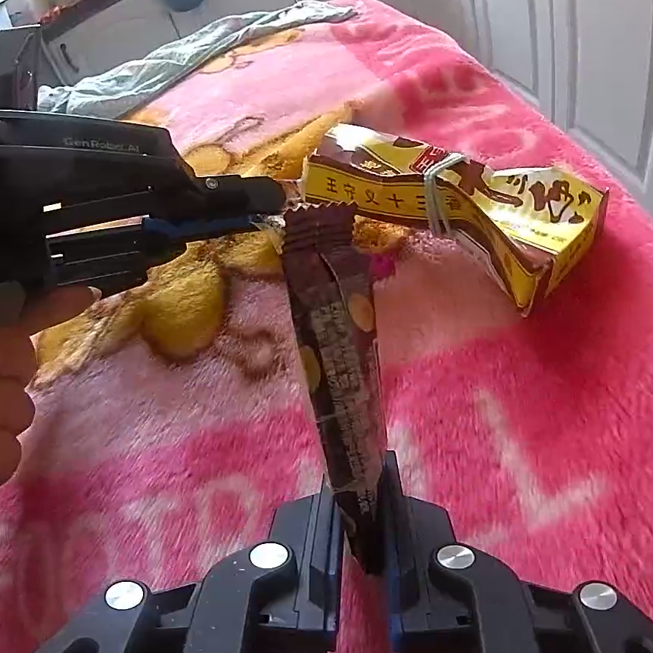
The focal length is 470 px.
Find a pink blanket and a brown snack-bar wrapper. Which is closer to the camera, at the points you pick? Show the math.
Pink blanket: at (614, 436), depth: about 11.5 cm
Brown snack-bar wrapper: at (328, 275), depth: about 8.2 cm
Compare the depths: 8.2 < 11.5
Closer to the camera: brown snack-bar wrapper
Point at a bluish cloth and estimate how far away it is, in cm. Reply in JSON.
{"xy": [88, 97], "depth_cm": 41.3}
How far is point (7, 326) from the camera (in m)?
0.121
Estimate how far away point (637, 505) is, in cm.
10.1
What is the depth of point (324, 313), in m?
0.083
